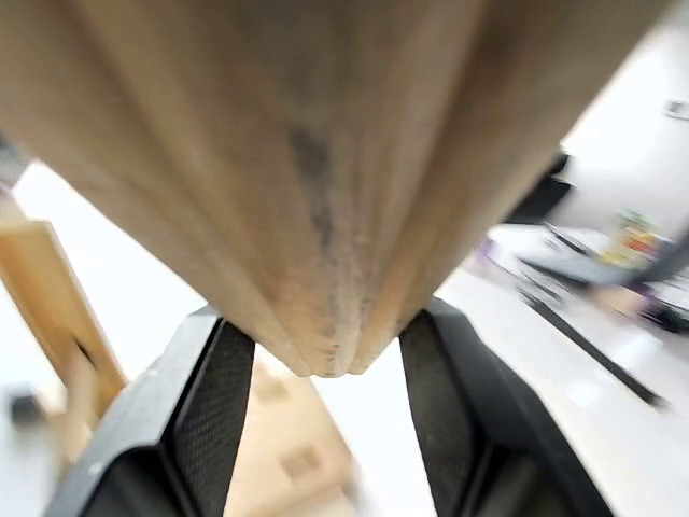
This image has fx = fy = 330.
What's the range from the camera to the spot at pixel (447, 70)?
3.8 cm
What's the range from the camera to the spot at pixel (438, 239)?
5.5 cm
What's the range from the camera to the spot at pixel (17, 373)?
29.9 cm
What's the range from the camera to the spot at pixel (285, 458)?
28.4 cm
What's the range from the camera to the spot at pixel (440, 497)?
6.9 cm
